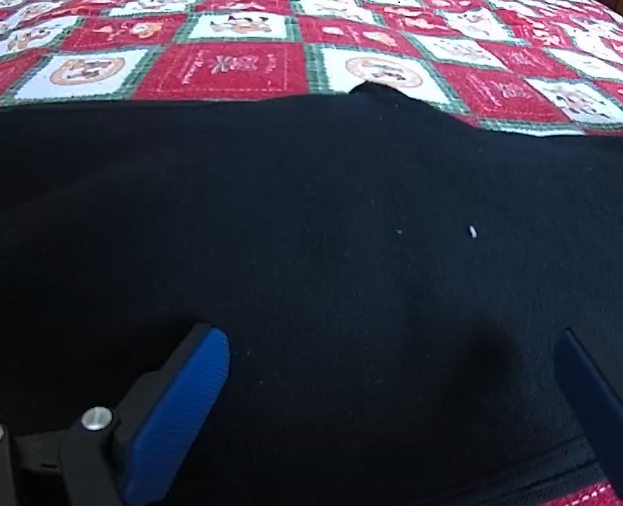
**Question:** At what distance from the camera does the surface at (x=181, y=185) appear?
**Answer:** I'd estimate 0.137 m.

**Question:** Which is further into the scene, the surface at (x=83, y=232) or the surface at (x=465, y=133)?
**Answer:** The farther one is the surface at (x=465, y=133).

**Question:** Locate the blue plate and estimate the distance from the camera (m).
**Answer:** The camera can't see the blue plate from here.

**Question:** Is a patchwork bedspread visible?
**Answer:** yep

